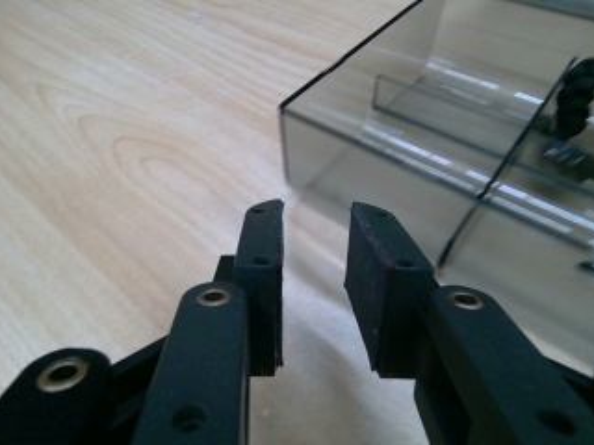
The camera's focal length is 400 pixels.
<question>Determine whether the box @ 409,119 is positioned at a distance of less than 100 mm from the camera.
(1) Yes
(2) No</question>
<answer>2</answer>
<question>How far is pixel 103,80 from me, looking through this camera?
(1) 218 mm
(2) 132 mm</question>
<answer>1</answer>
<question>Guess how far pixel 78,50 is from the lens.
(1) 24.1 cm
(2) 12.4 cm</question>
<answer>1</answer>
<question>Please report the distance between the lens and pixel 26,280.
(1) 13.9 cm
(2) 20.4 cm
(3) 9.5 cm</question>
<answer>1</answer>
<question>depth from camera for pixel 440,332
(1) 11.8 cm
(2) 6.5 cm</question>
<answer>2</answer>
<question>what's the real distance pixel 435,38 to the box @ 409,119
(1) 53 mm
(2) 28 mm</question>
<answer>1</answer>
